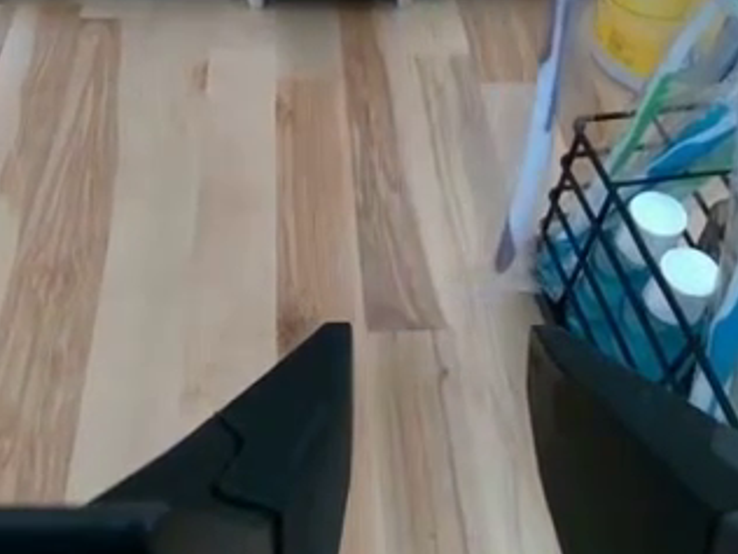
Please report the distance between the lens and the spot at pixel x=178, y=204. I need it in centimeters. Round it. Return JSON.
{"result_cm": 41}
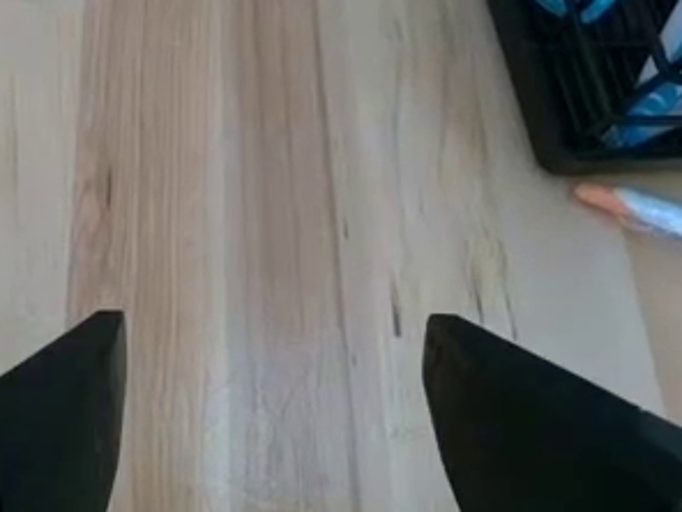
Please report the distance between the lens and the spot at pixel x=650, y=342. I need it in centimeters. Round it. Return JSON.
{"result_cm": 25}
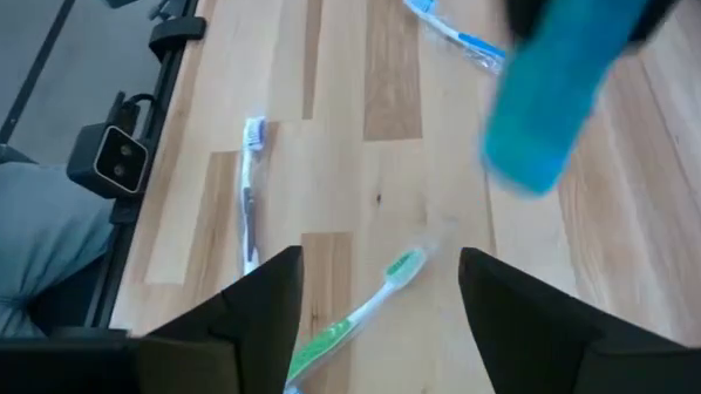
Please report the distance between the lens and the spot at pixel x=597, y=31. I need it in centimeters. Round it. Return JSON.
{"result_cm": 8}
